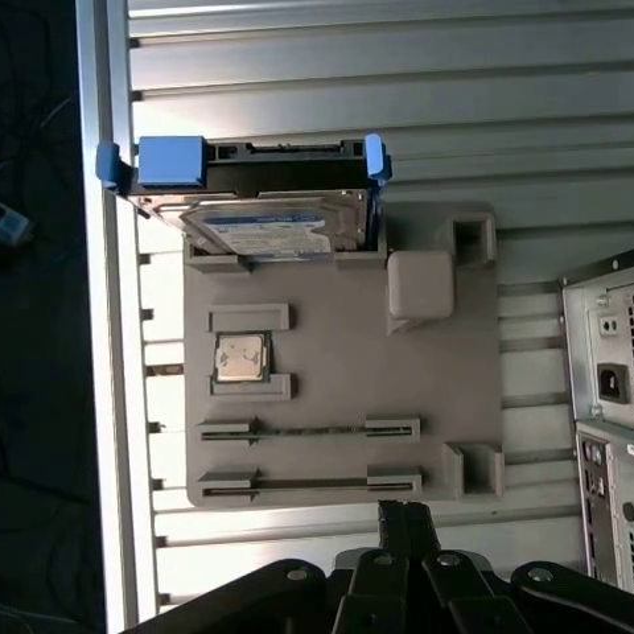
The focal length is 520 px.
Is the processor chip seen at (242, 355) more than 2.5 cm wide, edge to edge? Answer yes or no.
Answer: Yes.
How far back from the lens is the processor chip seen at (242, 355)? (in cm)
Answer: 35 cm, roughly.
